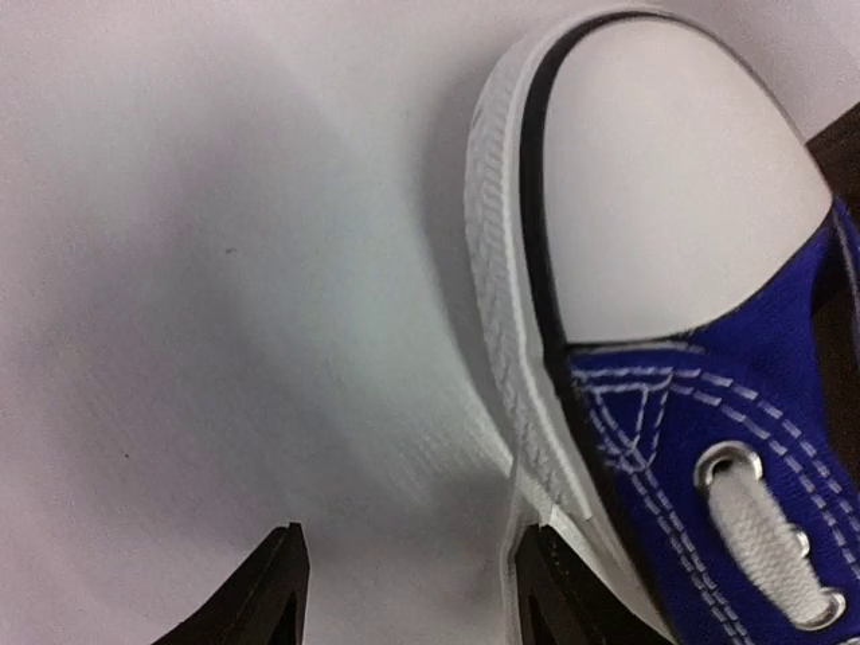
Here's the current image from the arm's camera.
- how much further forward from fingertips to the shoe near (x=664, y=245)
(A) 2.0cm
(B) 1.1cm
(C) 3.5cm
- C
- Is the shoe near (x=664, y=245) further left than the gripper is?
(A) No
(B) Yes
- A
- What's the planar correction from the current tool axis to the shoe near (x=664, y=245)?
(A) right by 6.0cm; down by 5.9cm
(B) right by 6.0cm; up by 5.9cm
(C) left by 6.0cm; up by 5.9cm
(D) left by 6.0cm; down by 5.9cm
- B
